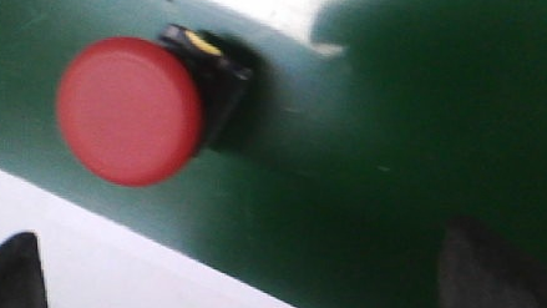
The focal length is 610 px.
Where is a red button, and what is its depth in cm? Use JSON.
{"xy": [128, 97], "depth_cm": 14.6}
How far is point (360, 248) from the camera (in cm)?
22.4
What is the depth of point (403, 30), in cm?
21.2
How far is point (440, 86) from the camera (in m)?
0.211
